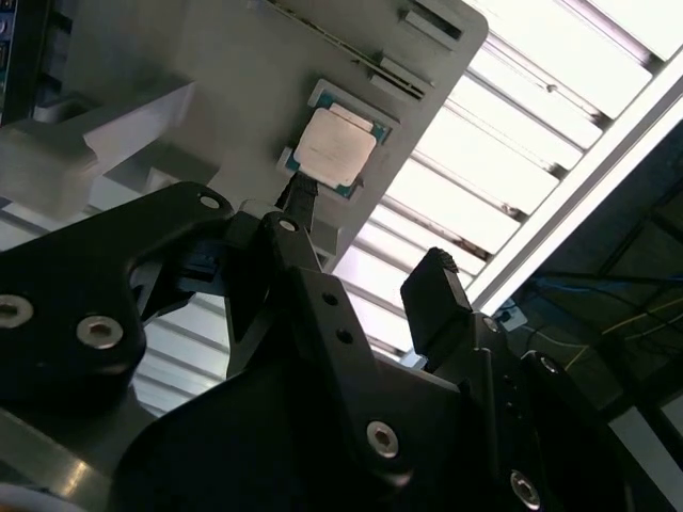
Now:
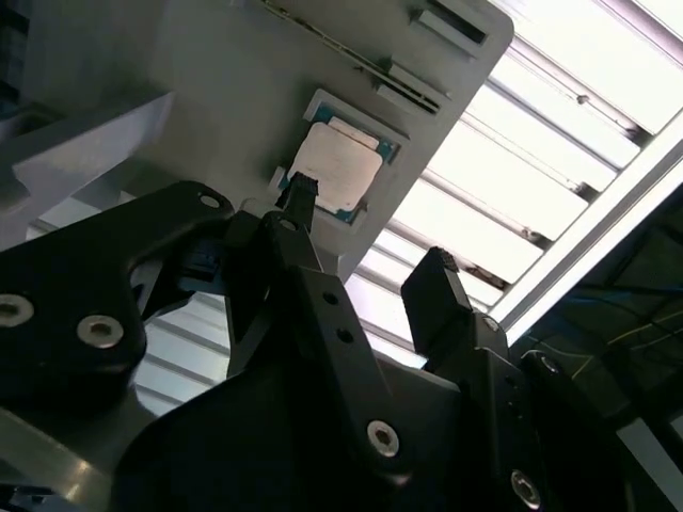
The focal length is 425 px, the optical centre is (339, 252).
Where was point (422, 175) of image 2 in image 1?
[411, 155]
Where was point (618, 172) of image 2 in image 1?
[584, 152]
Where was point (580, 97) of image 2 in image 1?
[549, 86]
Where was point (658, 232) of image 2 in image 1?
[650, 224]
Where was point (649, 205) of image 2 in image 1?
[612, 182]
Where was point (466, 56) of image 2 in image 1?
[447, 50]
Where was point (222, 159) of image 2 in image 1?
[236, 141]
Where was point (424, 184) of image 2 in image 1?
[413, 163]
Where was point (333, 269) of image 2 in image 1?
[333, 243]
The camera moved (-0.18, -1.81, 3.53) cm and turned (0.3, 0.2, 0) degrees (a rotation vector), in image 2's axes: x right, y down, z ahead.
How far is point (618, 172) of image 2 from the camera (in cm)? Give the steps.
Match in image 1: (584, 152)
Lens distortion: small
Corrected for the turn = (584, 152) rotated by (-0.3, -0.2, 0) degrees = (582, 155)
Parallax in x = 582 - 618 = -36 px
Pixels from centre = 582 - 339 = 243 px
Depth = (focal length * move right - pixels from centre * move ahead) / parallax = (425 * (-0.18) - 243 * 3.53) / (-36) = (-76.5 - 857.79) / (-36) = -934.29 / (-36) = 26.0 cm
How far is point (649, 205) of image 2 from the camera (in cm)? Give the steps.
Match in image 1: (612, 182)
Lens distortion: small
Corrected for the turn = (612, 182) rotated by (-0.3, -0.2, 0) degrees = (610, 184)
Parallax in x = 610 - 649 = -39 px
Pixels from centre = 610 - 339 = 271 px
Depth = (focal length * move right - pixels from centre * move ahead) / parallax = (425 * (-0.18) - 271 * 3.53) / (-39) = (-76.5 - 956.63) / (-39) = -1033.13 / (-39) = 26.5 cm
